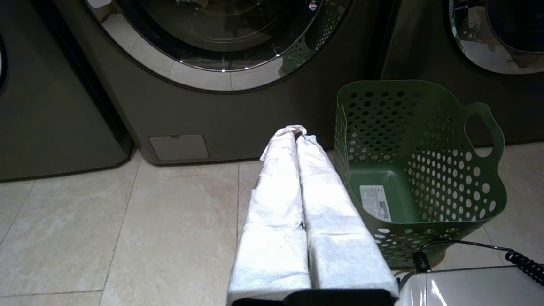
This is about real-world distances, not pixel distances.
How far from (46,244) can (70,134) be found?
0.32 metres

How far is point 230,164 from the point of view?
990 millimetres

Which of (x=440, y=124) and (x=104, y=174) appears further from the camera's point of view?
(x=104, y=174)

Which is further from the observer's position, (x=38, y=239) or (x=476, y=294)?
(x=38, y=239)

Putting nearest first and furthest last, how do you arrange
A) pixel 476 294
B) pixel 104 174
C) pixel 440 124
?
pixel 476 294
pixel 440 124
pixel 104 174

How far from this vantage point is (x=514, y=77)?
30.48 inches

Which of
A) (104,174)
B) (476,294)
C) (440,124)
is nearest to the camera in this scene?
(476,294)

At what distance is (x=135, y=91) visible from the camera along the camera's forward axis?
2.442ft

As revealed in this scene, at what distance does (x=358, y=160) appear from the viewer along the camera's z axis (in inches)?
37.15

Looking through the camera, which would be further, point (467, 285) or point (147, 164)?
point (147, 164)

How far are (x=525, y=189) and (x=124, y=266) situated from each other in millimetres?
1162

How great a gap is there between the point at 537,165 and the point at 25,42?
143.0 centimetres

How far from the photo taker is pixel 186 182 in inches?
37.38

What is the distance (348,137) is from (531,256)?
54.8cm

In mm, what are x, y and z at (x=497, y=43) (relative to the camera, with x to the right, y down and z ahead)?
(505, -245, 690)

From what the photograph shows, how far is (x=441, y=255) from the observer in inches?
29.34

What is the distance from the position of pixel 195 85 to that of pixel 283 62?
21.6 centimetres

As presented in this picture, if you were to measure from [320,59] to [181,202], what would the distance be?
22.10 inches

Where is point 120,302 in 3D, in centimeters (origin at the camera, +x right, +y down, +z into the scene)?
(-37.1, 36.5, 72.8)

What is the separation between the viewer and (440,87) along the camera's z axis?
0.73m

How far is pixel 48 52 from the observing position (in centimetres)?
66.9

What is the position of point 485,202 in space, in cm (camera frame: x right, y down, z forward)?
(40.8, 9.5, 58.7)

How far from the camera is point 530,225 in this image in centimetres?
83.0
